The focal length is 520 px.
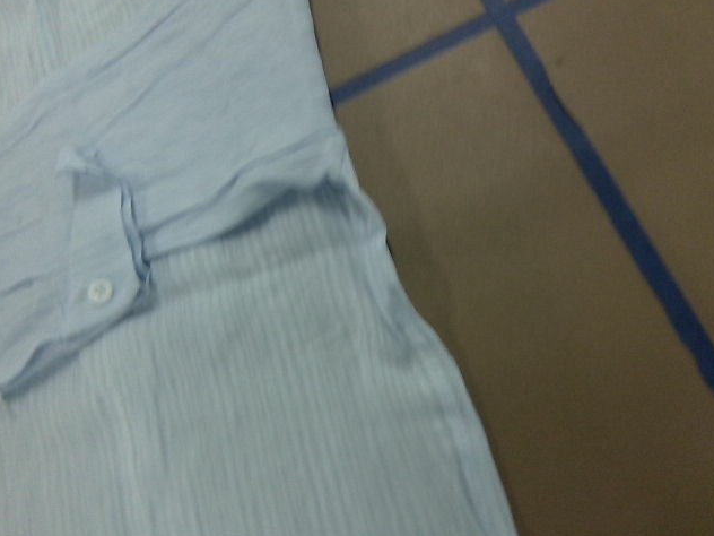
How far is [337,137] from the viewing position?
0.786ft

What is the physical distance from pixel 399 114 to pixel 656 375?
157 mm

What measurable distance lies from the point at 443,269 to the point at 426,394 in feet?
0.18

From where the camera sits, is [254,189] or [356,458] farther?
[254,189]

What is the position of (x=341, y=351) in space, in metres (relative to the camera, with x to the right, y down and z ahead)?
(-0.007, 0.037, 0.230)

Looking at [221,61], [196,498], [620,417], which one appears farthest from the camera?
[221,61]

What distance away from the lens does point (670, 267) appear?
0.678 feet

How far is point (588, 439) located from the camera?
201mm

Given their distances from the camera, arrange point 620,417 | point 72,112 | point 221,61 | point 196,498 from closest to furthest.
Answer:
point 620,417, point 196,498, point 221,61, point 72,112

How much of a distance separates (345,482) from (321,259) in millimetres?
97

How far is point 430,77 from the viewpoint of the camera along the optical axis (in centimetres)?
25.0

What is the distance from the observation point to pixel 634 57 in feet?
0.75

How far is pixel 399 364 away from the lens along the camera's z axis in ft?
0.73

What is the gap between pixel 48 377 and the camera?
0.27 m

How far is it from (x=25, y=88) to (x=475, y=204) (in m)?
0.28

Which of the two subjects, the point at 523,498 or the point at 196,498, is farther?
the point at 196,498

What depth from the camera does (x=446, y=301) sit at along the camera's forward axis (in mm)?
225

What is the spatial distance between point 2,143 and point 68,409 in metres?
0.17

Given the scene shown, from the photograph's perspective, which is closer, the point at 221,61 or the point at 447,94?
the point at 447,94

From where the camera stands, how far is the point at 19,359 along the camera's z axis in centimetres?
27.0

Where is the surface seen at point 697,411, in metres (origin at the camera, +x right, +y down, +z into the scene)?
(0.127, 0.053, 0.194)

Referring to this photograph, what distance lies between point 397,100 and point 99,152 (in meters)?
0.17

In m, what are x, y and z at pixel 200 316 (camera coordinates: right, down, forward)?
(-0.075, 0.023, 0.252)
